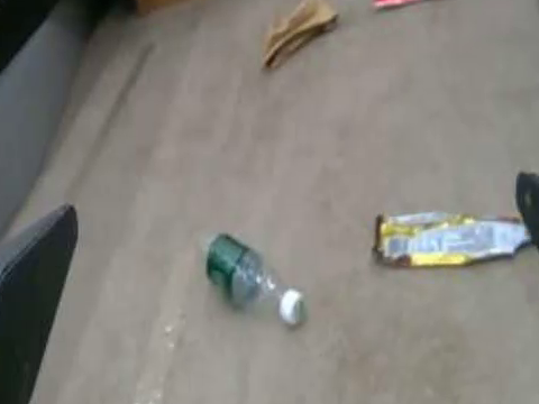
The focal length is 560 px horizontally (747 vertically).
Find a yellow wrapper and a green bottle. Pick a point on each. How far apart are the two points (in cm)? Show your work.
Yellow wrapper: at (446, 240), depth ~ 71.9 cm
Green bottle: at (244, 277), depth ~ 75.6 cm
Gap across the image ~ 26.7 cm
Depth gap = 75.6 - 71.9 = 3.7 cm
Straight-line distance = sqrt(gap across the image**2 + depth gap**2) = sqrt(26.7**2 + 3.7**2) = 27.0 cm
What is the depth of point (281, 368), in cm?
68.9
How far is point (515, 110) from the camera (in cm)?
84.4
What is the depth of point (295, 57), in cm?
121.4
